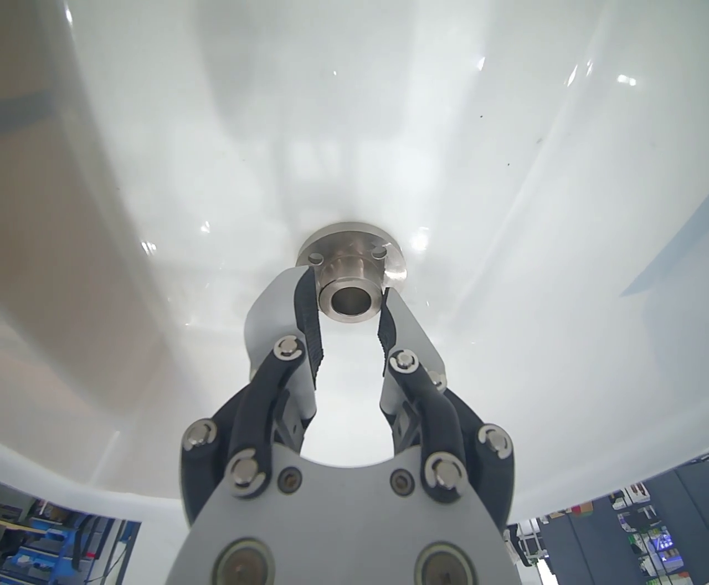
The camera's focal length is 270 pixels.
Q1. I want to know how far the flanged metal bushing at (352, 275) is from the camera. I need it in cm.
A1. I'd say 11.8 centimetres.

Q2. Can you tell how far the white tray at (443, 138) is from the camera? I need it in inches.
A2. The camera is 3.8 inches from the white tray at (443, 138).

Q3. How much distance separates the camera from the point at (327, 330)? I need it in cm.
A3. 16.8 centimetres.

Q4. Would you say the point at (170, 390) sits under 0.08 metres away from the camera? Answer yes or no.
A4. no

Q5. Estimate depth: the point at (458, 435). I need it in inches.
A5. Its depth is about 2.7 inches.

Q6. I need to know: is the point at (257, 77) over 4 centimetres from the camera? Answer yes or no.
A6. yes

